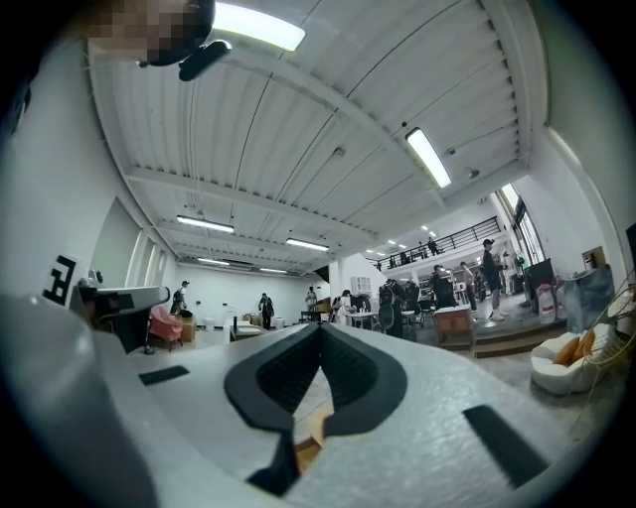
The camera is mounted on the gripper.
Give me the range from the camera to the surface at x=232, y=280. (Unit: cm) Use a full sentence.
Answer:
The estimated depth of the surface at x=232, y=280 from the camera is 539.7 cm.
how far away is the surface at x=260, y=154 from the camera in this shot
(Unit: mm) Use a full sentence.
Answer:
The surface at x=260, y=154 has a depth from the camera of 1690 mm.
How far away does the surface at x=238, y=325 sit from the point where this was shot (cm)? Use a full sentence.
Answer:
The camera sees the surface at x=238, y=325 at a depth of 213.1 cm.
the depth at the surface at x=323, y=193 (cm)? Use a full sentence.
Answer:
The distance from the camera to the surface at x=323, y=193 is 250.9 cm.
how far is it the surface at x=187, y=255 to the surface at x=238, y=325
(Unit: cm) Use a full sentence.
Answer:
From the surface at x=187, y=255 to the surface at x=238, y=325 it is 468.7 cm.
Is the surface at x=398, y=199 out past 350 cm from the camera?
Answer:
no
